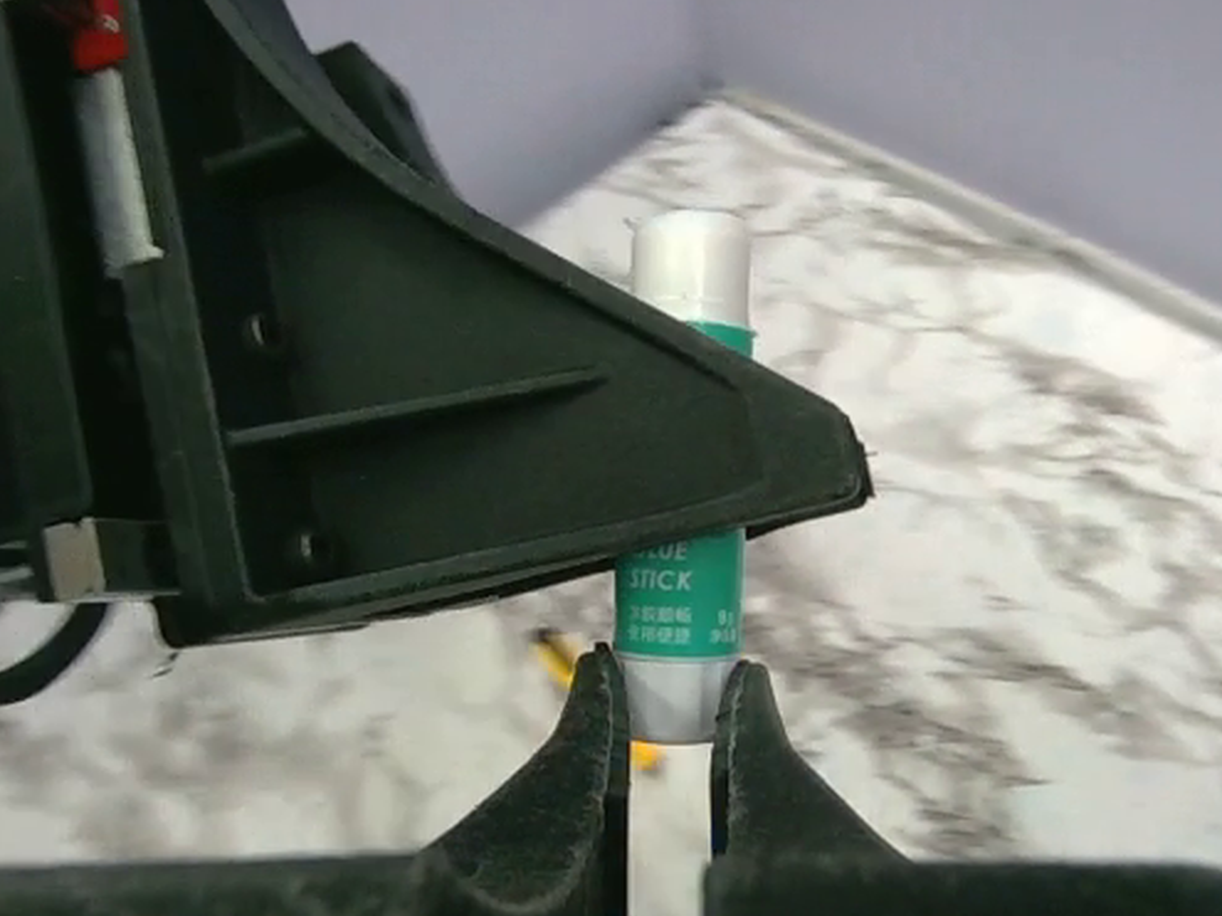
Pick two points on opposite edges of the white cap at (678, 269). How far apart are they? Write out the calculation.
Physical size ≈ 1.7 cm
Edges: (633, 269), (749, 269)
Apparent size = 749 - 633 = 116 px
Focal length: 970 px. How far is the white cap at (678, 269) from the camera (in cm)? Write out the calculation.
Depth = focal length × physical size / apparent size = 970 × 1.7 / 116 = 14.2 cm
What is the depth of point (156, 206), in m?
0.13
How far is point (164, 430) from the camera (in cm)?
12.6
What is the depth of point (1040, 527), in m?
0.52
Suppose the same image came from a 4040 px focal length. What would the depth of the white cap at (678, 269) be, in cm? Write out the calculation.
Depth = focal length × physical size / apparent size = 4040 × 1.7 / 116 = 59.2 cm
